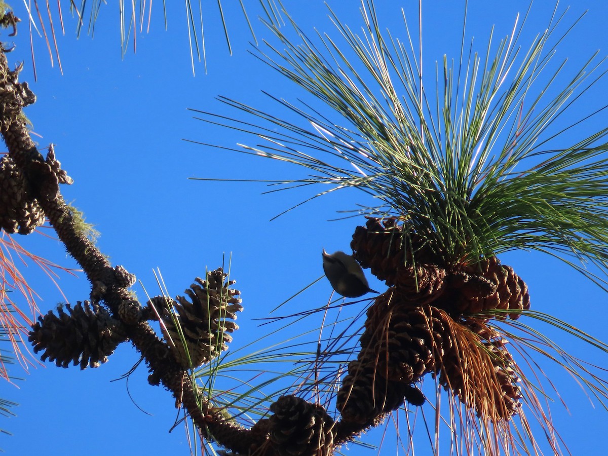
How wide should I open the fingers to get around the cone cluster at (430, 329)? [inches] Roughly is fine. Number only. 9
What length does the pine cone at (481, 372) have? [inches] Roughly is fine. Number only. 5
Not the length, the width: how wide is the pine cone at (481, 372)? [inches] Roughly is fine. Number only. 3
distance camera the small bird
[inches] Roughly is fine. Number only. 49
What's the real length of the brown pine cone at (76, 335), longest dimension? [inches] Roughly is fine. Number only. 4
Check whether the width of the brown pine cone at (76, 335) is under 5.5 inches. Return a boolean. true
